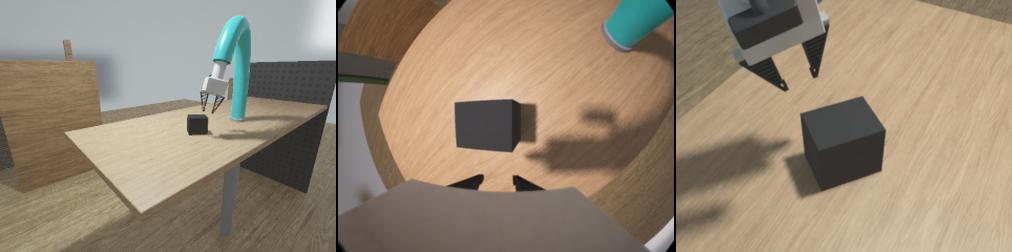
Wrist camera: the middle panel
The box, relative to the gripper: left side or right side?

Left, as far as I can tell.

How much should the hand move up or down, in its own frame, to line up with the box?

Shift 2.5 in up to line up.

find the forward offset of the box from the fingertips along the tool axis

1.0 in.

